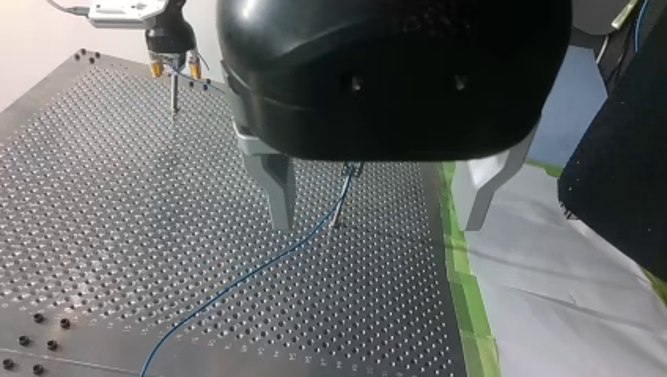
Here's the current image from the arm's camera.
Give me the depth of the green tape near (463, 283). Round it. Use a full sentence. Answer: In this image, the depth of the green tape near (463, 283) is roughly 77 cm.
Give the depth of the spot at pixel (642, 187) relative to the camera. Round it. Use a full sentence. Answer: The spot at pixel (642, 187) appears at a camera distance of 92 cm.
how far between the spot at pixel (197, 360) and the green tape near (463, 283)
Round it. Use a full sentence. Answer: Between the spot at pixel (197, 360) and the green tape near (463, 283), the distance is 43 cm.
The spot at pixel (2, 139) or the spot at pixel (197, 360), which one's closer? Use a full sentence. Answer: Of the spot at pixel (197, 360) and the spot at pixel (2, 139), the camera is closer to the spot at pixel (197, 360).
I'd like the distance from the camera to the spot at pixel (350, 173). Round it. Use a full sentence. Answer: The spot at pixel (350, 173) has a depth from the camera of 73 cm.
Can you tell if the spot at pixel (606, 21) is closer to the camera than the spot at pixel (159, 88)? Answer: no
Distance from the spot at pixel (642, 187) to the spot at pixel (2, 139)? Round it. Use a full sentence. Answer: The actual distance between the spot at pixel (2, 139) and the spot at pixel (642, 187) is close to 113 cm.
